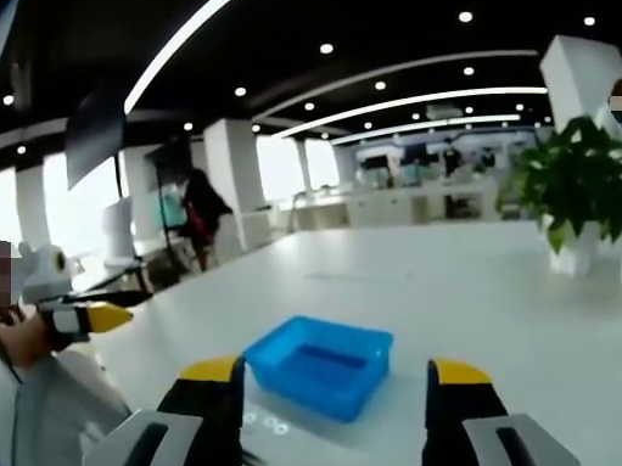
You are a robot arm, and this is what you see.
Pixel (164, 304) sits 66 cm from the camera.
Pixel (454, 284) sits 49 cm from the camera.
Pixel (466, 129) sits 436 cm from the camera.
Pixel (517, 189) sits 46 cm from the camera.
